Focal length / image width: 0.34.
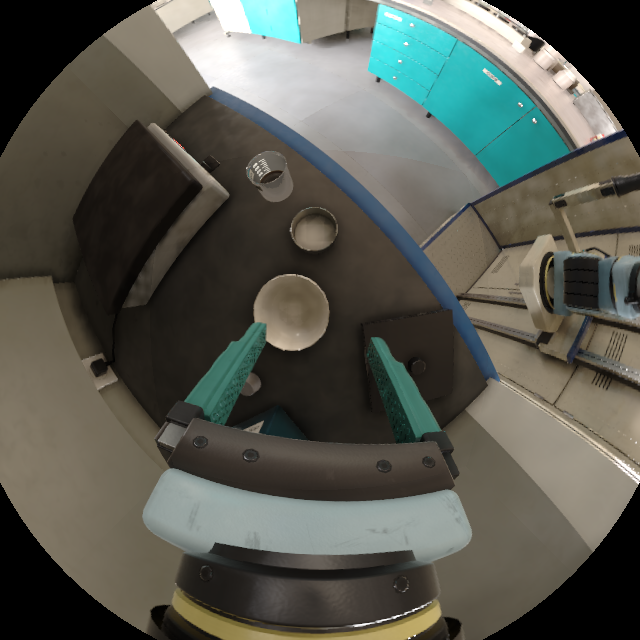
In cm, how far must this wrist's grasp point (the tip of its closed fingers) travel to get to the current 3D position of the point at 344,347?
16.7

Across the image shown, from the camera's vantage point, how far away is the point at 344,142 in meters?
1.012

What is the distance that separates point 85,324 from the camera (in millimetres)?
329

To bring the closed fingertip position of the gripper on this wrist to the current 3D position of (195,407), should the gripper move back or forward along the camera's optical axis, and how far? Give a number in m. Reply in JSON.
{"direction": "back", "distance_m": 0.100}

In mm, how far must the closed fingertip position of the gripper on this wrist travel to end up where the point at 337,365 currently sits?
177

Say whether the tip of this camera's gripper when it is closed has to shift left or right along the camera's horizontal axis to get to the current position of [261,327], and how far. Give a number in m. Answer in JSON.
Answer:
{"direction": "left", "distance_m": 0.041}

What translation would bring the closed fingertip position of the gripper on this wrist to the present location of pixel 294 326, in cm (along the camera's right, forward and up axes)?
(-3.7, 15.4, 0.6)

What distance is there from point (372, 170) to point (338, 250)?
1106mm

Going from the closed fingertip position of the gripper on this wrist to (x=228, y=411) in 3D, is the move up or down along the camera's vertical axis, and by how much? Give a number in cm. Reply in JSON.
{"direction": "down", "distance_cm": 2.7}

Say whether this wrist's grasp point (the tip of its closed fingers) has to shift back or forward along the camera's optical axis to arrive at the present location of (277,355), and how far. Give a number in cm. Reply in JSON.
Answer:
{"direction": "forward", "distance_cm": 16.7}

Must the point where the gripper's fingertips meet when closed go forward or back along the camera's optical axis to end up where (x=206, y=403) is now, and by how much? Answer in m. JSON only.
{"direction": "back", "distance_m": 0.094}

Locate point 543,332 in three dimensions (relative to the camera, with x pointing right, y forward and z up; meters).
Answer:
(0.571, 0.339, -0.032)

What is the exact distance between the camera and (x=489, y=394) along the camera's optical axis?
12.36 inches

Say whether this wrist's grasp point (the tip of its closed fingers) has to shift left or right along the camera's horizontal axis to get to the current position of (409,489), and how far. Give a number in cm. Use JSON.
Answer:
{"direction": "right", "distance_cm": 2.5}

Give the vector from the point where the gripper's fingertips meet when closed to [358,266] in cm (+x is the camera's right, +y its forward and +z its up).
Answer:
(5.8, 14.2, 9.5)

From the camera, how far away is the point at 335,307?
319 millimetres

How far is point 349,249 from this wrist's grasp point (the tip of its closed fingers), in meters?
0.188

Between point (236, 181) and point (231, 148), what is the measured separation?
3.20 inches

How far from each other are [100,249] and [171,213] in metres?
0.167

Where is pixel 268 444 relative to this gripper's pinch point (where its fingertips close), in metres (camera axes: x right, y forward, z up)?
(-0.013, -0.115, -0.019)
